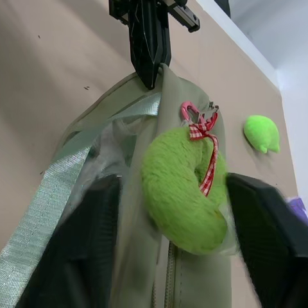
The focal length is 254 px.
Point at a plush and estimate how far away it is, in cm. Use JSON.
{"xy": [180, 193], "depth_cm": 10.0}
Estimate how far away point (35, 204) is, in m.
0.174
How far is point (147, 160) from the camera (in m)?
0.108
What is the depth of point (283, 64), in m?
0.813
